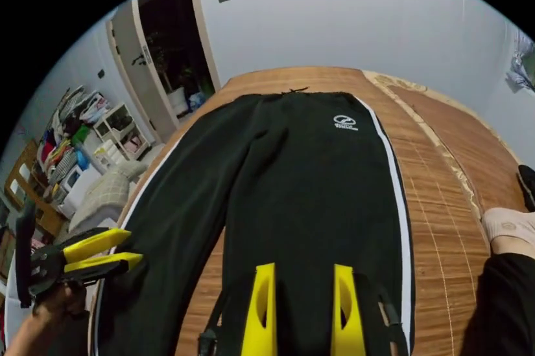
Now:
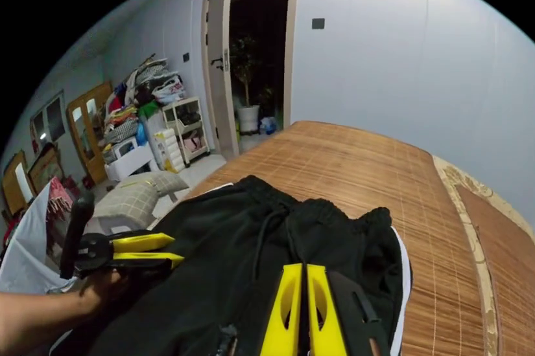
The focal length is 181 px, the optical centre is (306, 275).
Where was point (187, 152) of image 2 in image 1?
[130, 154]
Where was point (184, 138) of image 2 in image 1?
[123, 143]
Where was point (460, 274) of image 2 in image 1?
[403, 127]
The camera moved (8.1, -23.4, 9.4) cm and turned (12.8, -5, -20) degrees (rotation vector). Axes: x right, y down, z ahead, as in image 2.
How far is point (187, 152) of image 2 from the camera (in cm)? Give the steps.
Match in image 1: (130, 154)
Lens distortion: too large to triangulate
Estimated depth ≈ 192.0 cm
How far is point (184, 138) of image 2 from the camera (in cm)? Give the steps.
Match in image 1: (123, 143)
Lens distortion: too large to triangulate
Estimated depth ≈ 177.8 cm
